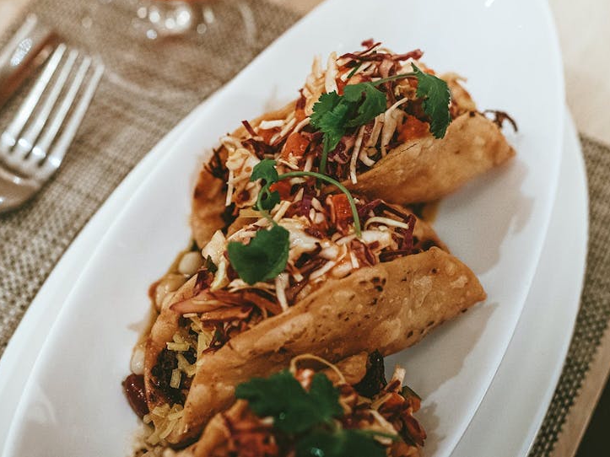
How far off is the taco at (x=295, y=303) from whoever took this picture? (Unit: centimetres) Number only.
35.5

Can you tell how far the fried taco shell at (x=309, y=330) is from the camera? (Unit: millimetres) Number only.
348

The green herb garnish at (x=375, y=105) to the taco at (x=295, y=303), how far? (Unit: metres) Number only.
0.070

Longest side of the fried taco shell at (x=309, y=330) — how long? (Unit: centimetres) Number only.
10.5

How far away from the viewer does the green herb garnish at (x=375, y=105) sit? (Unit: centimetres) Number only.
37.7

